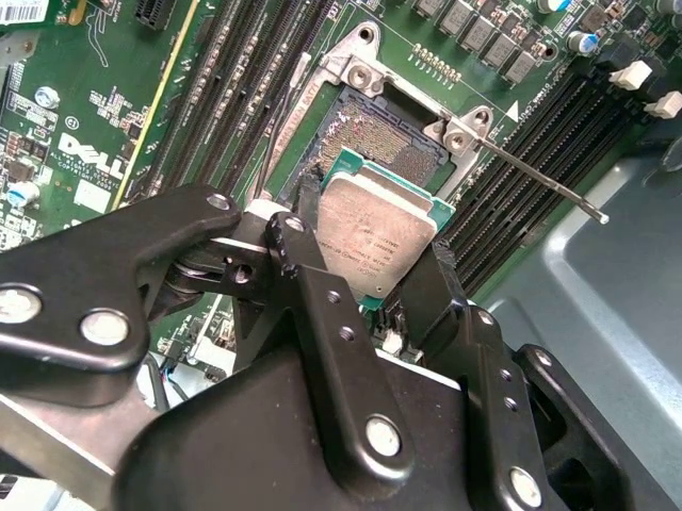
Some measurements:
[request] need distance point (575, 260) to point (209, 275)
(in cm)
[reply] 15.8 centimetres.
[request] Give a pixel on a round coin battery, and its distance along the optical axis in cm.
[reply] Not in this picture.
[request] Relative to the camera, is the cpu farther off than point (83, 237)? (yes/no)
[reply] Yes.
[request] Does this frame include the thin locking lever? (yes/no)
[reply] Yes.
